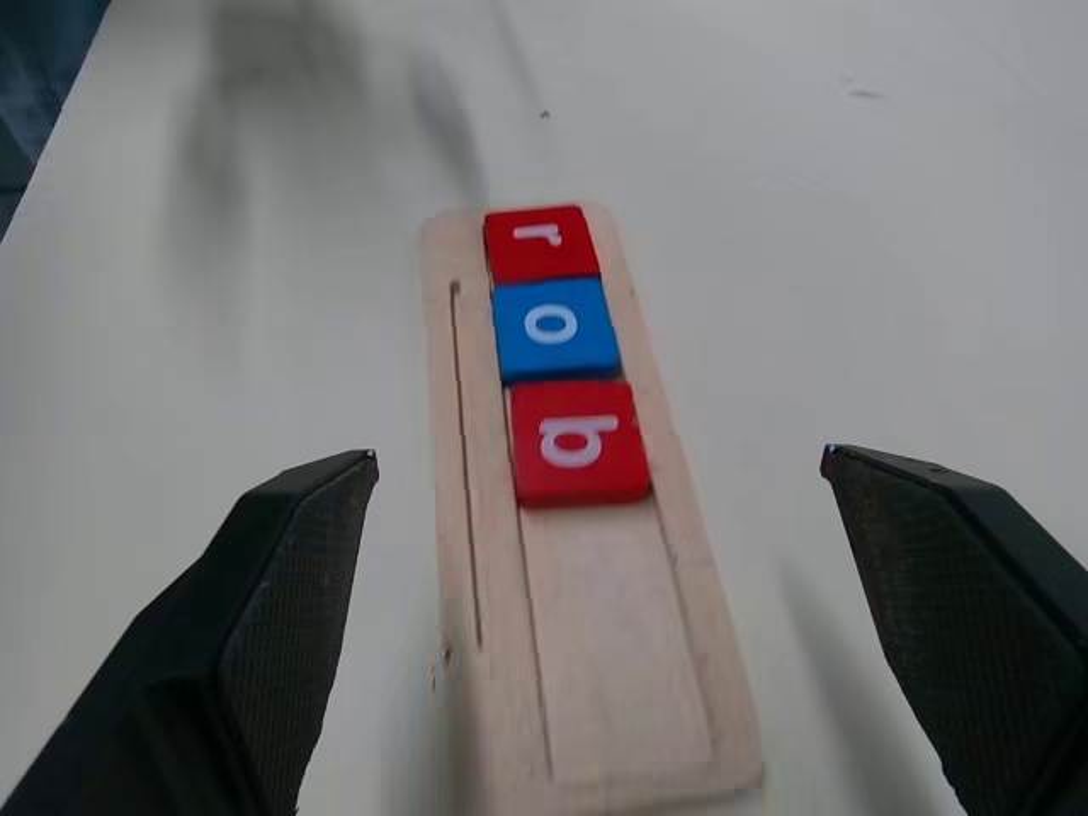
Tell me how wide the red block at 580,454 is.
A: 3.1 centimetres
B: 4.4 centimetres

A

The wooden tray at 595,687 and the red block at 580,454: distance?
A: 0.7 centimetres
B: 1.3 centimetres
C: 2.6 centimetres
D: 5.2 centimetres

D

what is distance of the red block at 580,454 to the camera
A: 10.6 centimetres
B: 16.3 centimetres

B

